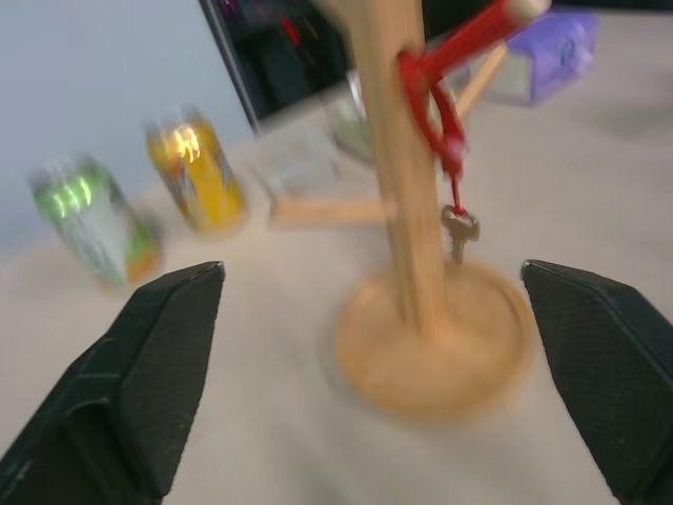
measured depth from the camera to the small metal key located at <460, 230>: 21.1 cm
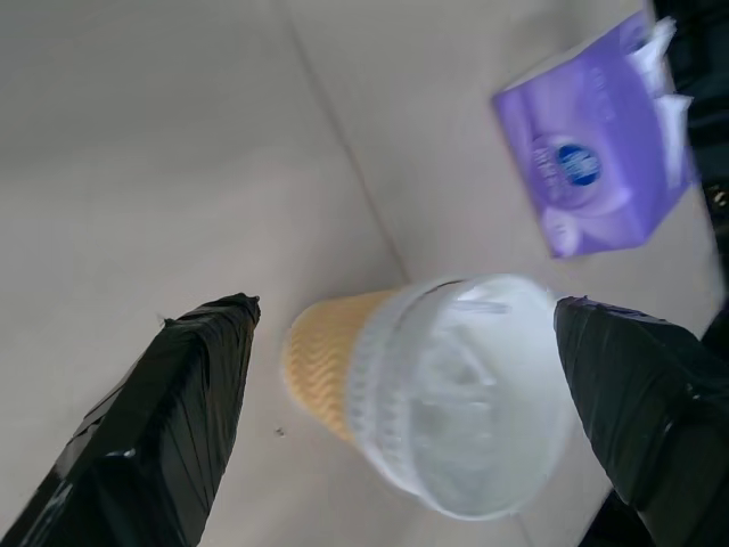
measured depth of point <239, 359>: 9.4 cm
